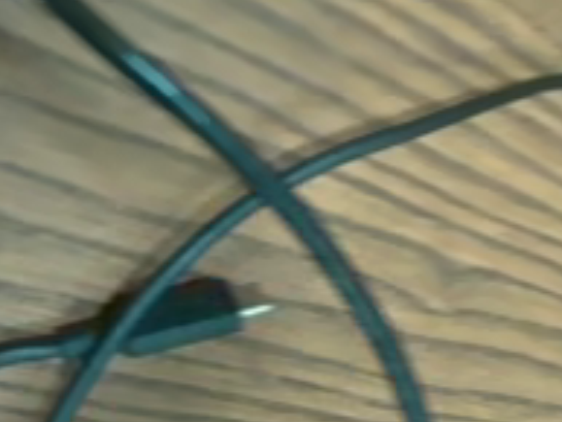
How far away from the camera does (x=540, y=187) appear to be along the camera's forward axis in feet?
0.820

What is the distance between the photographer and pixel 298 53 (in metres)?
0.204

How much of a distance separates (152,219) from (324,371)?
0.058m

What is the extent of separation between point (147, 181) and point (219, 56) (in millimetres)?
29

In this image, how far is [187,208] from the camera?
19.7 centimetres

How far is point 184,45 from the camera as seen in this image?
19.0 centimetres

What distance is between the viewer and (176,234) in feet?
0.646

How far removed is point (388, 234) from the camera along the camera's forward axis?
0.226 meters

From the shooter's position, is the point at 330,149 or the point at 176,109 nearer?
the point at 176,109

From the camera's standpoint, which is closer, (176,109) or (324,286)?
(176,109)

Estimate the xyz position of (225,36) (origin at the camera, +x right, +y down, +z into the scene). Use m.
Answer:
(-0.011, -0.036, 0.194)

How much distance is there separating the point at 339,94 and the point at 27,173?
70 mm

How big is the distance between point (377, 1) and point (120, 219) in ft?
0.247

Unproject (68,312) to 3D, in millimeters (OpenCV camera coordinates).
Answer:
(-40, 19, 189)

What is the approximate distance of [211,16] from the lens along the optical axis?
0.192 meters

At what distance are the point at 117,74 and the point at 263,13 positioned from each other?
0.034 metres

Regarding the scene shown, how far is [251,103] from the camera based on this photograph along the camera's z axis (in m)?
0.201

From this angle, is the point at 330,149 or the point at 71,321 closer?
the point at 71,321

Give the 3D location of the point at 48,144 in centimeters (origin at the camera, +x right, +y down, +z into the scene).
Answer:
(-4.3, -1.3, 18.0)

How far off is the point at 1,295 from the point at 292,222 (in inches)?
2.46

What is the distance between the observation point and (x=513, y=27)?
234 mm
